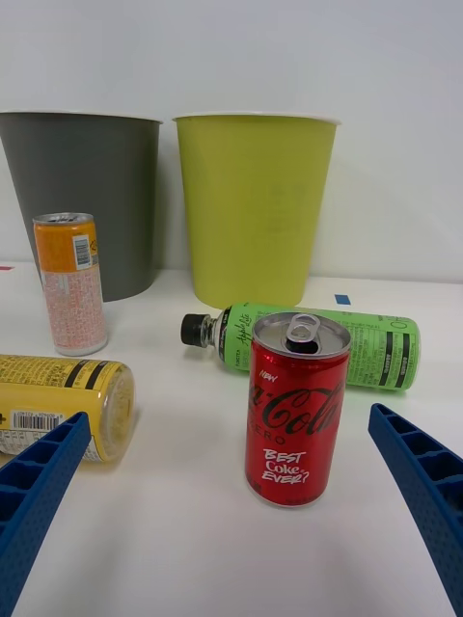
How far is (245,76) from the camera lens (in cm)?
52.1

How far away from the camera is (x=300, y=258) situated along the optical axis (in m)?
0.481

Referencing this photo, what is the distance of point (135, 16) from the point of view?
19.86 inches

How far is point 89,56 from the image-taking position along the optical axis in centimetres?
52.8

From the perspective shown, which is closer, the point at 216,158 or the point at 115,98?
the point at 216,158

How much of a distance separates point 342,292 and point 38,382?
0.448 meters

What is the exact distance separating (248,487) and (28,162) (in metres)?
0.414

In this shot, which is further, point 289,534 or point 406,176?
point 406,176

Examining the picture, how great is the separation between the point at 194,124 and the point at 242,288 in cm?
19.5

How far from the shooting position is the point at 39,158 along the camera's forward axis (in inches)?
16.53

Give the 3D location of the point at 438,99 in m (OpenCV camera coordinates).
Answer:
(0.285, -0.287, 0.512)

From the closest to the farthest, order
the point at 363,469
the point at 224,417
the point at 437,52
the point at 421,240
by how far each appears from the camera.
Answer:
1. the point at 363,469
2. the point at 224,417
3. the point at 437,52
4. the point at 421,240

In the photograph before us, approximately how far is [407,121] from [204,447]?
521 mm

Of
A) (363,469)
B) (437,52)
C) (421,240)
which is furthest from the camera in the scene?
(421,240)

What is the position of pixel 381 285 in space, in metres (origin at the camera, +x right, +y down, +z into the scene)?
(0.242, -0.038, 0.603)

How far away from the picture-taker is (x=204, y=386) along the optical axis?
337mm

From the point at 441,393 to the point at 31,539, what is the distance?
337 millimetres

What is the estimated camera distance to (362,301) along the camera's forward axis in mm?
539

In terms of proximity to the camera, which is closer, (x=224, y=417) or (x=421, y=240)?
(x=224, y=417)

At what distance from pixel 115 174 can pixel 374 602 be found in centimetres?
45.3

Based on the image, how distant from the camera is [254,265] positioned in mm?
461

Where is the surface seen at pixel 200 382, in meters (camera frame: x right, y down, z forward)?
(-0.027, 0.066, 0.341)

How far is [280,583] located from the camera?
0.184 metres
